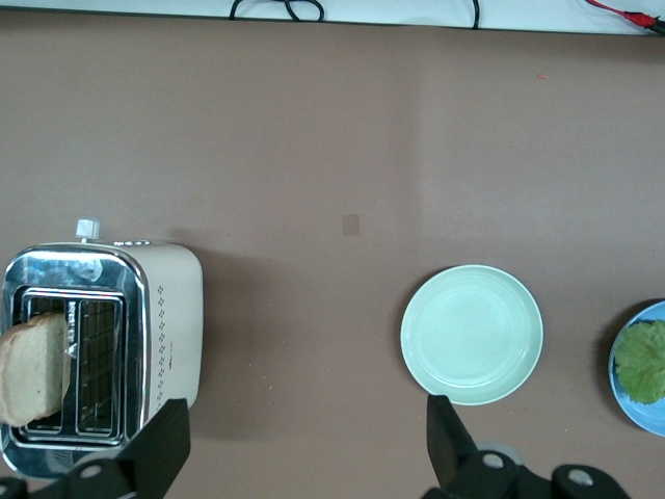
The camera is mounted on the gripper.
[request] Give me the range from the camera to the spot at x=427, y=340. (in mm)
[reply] I'd estimate 574 millimetres.
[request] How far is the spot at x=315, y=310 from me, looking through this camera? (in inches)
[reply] Approximately 23.0 inches.
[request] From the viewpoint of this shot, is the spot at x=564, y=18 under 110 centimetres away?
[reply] yes
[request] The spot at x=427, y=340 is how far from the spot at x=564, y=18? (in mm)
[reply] About 491 millimetres.
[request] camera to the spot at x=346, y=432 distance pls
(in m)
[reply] The spot at x=346, y=432 sits about 0.592 metres away.
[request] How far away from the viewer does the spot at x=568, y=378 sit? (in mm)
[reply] It's 583 millimetres away.
